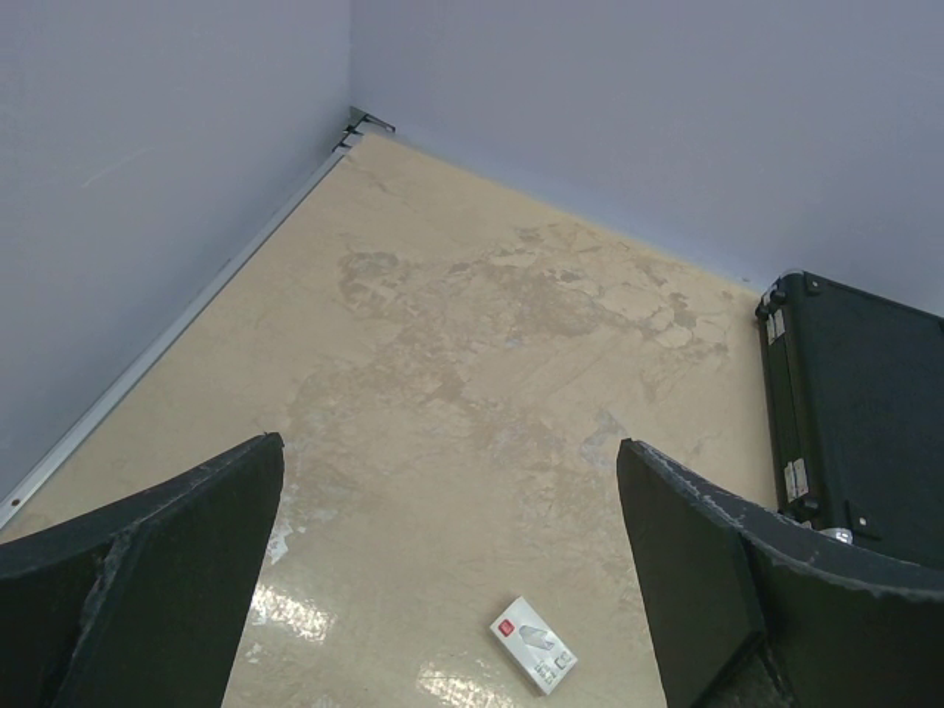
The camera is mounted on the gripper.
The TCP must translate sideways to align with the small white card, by thirty-three millimetres right.
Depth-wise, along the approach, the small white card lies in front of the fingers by thirty-six millimetres.
